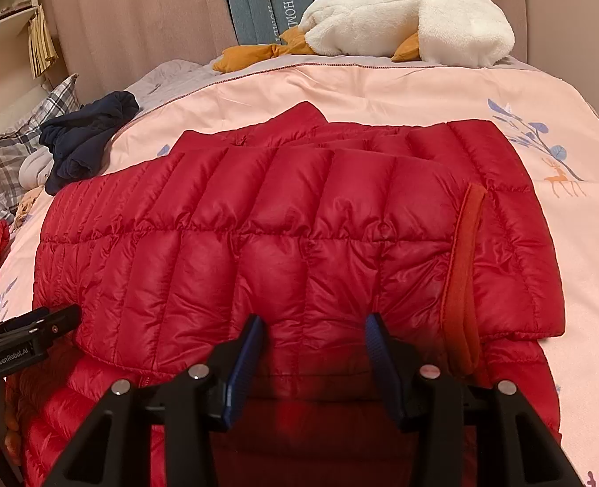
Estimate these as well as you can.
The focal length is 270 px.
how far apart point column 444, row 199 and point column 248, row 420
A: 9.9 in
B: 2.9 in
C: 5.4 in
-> C
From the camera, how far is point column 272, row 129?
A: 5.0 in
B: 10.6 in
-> B
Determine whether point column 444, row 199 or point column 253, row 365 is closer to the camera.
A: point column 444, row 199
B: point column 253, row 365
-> B
